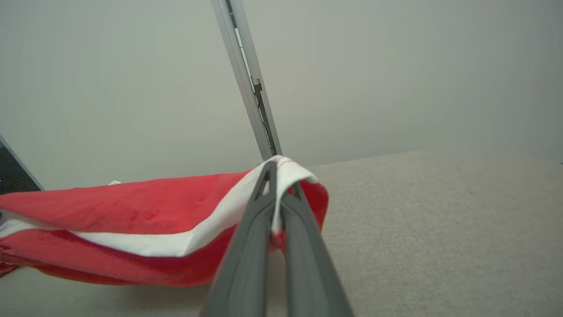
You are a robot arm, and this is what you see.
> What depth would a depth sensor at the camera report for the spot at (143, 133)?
732 mm
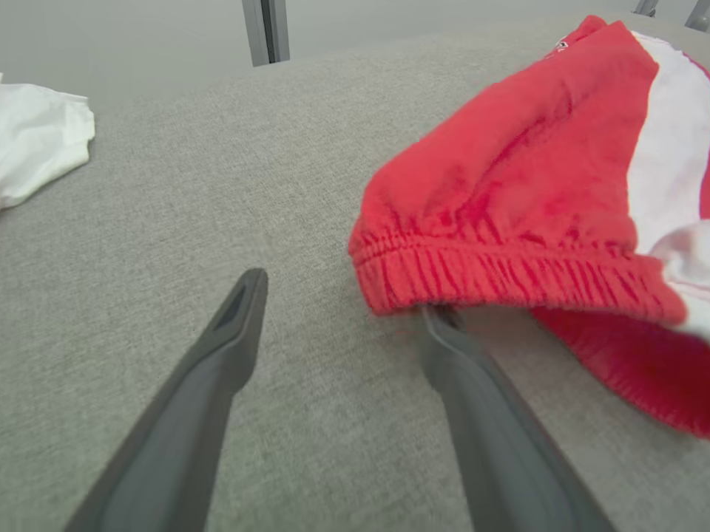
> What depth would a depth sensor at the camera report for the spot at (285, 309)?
149 mm
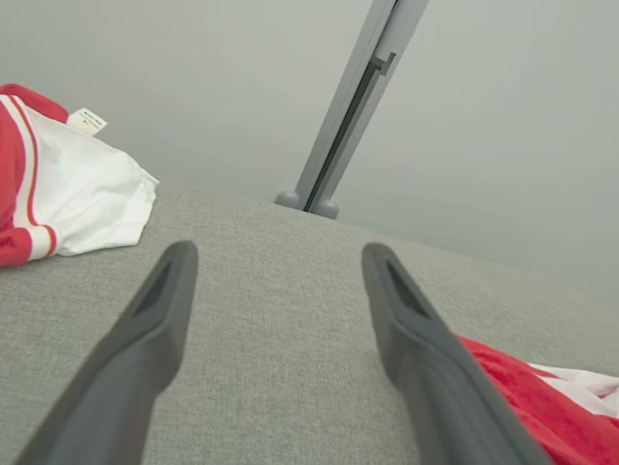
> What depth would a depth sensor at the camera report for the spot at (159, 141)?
691 mm
